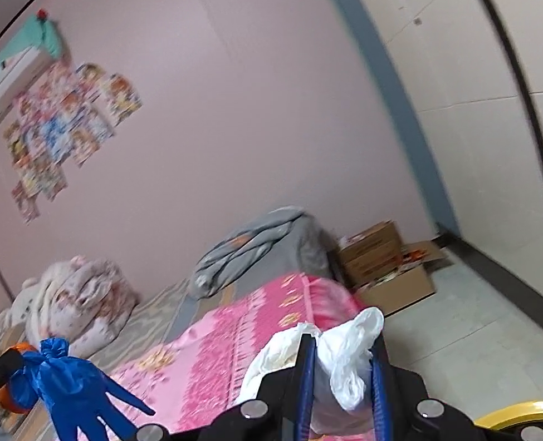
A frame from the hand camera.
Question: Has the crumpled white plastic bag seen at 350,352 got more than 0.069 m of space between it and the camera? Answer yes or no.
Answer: yes

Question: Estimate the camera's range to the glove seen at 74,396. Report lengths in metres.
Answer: roughly 0.20 m

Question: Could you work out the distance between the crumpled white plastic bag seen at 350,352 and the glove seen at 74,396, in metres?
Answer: roughly 0.23 m

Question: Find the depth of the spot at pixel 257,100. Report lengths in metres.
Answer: roughly 1.73 m

